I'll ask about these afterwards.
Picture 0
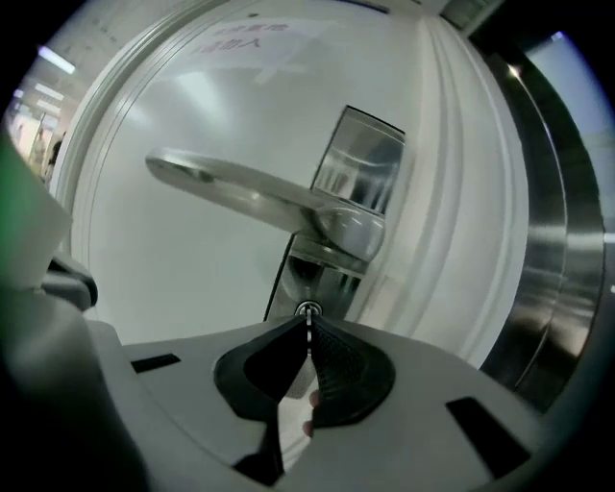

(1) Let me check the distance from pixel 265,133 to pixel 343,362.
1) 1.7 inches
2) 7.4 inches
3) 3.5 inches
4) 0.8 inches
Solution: 2
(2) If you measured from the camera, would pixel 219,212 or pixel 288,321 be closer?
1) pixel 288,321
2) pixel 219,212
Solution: 1
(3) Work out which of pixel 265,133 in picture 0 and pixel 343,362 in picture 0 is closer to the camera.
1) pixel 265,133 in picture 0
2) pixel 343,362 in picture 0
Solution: 2
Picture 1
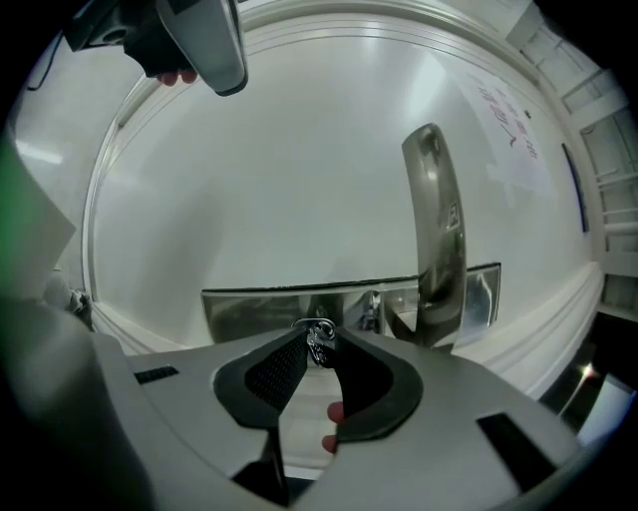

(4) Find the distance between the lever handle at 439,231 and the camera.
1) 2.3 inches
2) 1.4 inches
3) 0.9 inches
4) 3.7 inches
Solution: 1
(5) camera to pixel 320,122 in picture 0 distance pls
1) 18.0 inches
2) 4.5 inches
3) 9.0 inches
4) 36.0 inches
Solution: 2
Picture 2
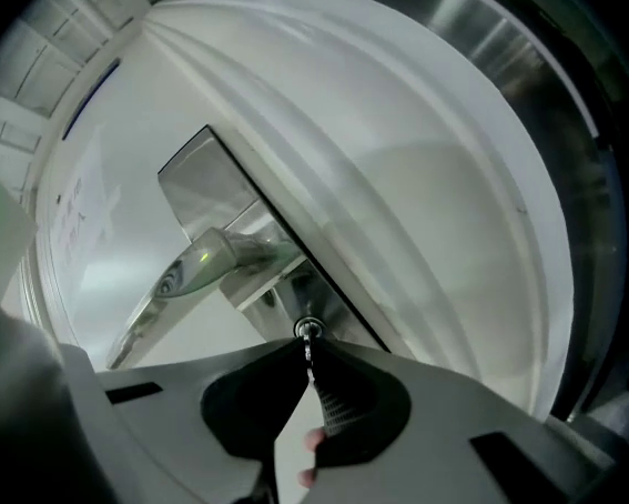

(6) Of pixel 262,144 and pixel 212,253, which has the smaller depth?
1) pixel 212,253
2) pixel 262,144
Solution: 1
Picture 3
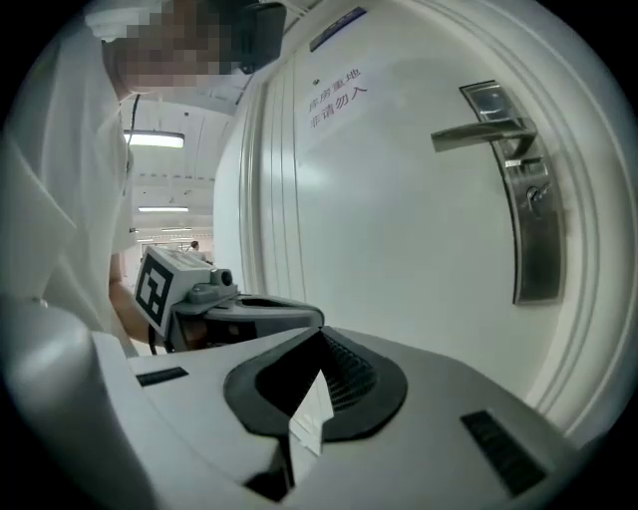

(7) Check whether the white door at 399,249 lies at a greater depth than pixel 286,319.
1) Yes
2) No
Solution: 1
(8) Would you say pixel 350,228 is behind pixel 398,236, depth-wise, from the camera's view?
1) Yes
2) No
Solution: 1
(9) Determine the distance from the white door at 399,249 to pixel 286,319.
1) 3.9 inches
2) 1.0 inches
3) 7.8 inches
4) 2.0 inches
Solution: 3
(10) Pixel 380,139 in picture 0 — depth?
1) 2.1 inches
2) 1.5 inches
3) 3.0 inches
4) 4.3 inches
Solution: 4
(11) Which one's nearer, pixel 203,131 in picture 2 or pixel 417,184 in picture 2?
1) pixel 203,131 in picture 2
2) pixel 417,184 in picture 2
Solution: 2
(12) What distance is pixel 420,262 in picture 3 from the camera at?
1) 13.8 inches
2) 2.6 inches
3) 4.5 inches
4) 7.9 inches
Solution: 4
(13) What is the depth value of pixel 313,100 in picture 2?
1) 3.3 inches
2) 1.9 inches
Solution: 1
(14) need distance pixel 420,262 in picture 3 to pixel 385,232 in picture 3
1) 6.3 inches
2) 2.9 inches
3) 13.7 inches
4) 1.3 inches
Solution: 2
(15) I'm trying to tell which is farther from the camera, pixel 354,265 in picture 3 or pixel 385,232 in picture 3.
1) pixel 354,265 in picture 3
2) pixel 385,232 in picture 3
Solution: 1
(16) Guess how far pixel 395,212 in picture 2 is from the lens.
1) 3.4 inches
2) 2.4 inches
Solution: 1
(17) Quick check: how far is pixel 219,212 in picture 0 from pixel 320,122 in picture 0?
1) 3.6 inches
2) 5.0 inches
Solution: 2
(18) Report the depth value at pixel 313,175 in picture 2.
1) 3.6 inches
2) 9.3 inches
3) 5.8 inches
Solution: 1
